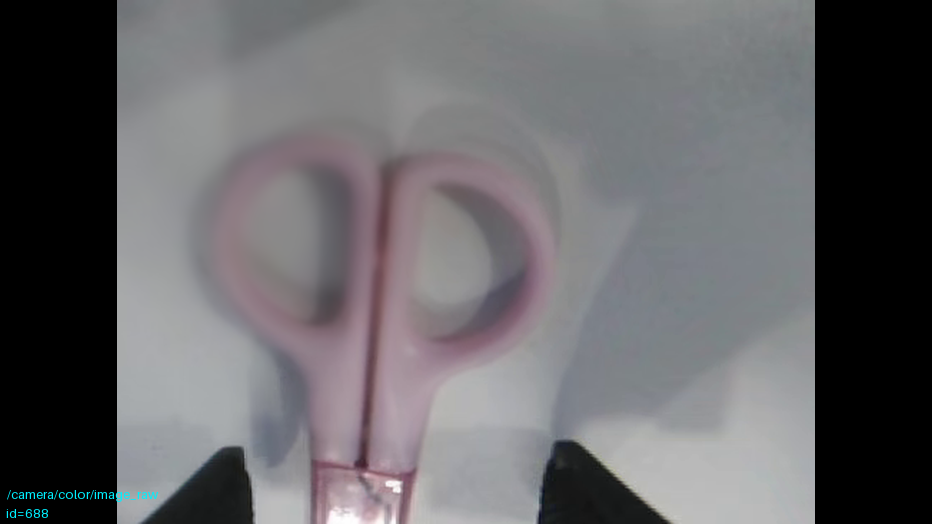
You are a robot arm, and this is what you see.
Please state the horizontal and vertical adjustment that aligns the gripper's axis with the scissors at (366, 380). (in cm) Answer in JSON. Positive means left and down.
{"left_cm": 0.4, "down_cm": -1.9}
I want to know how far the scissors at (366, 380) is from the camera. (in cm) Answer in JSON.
{"estimate_cm": 11.0}
